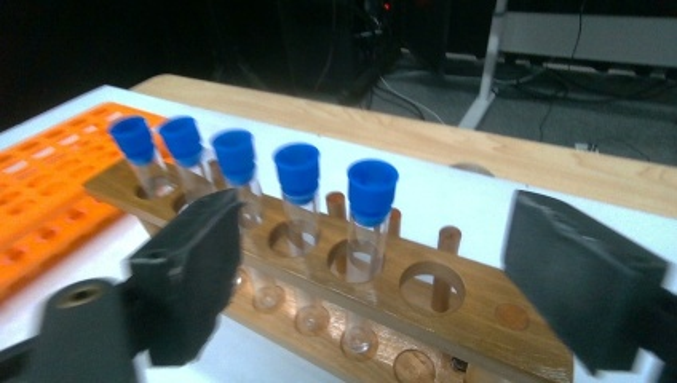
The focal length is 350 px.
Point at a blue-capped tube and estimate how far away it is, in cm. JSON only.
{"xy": [130, 131], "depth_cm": 15.3}
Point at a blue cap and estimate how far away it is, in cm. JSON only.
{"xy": [372, 173], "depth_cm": 11.7}
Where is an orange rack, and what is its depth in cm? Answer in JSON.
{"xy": [53, 216], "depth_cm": 24.8}
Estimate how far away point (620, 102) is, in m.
1.508
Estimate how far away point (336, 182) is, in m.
0.306
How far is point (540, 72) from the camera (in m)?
1.744
